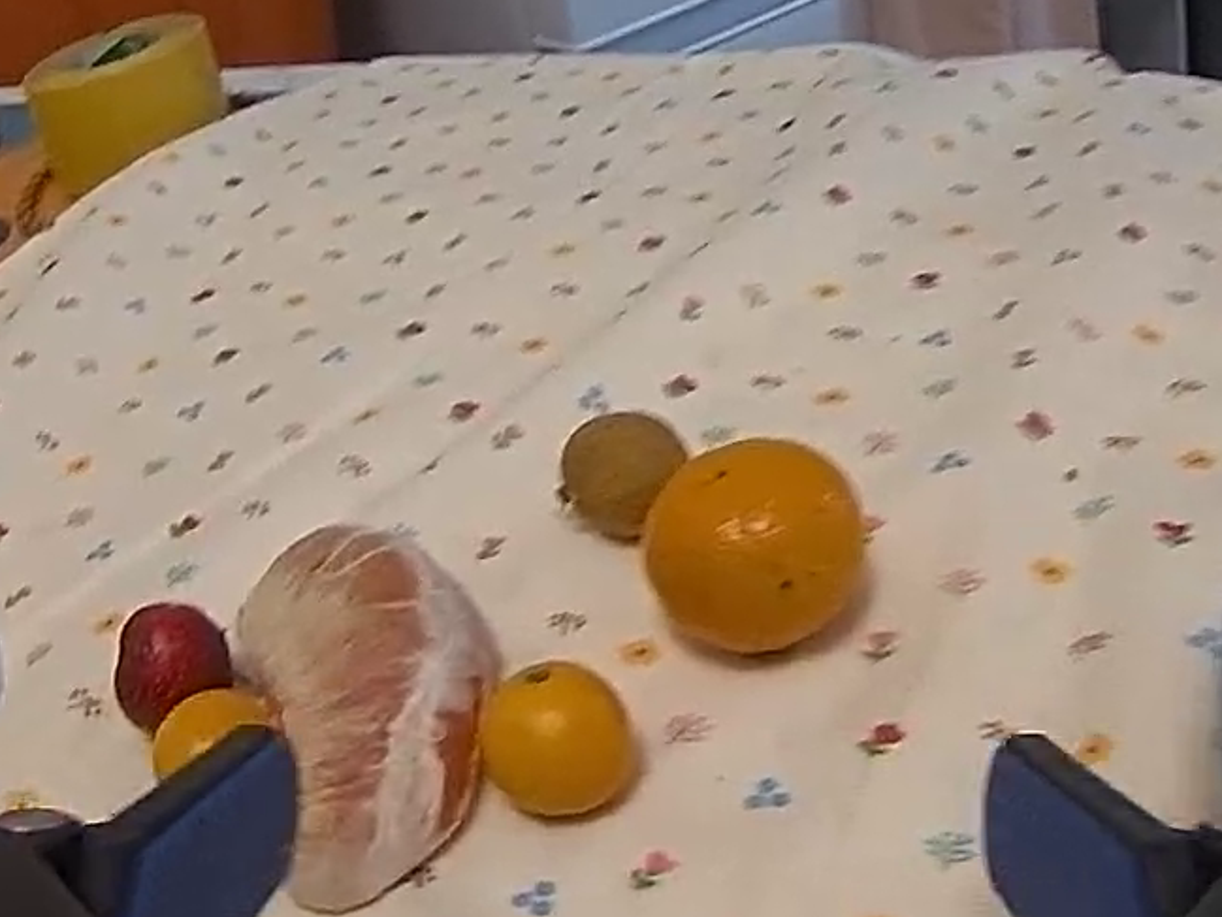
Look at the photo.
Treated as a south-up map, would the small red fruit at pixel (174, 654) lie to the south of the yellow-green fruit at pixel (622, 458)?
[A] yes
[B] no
[B]
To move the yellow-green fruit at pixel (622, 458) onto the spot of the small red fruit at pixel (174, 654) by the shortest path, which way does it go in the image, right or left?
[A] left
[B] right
[A]
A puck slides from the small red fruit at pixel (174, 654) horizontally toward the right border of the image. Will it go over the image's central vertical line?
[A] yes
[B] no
[A]
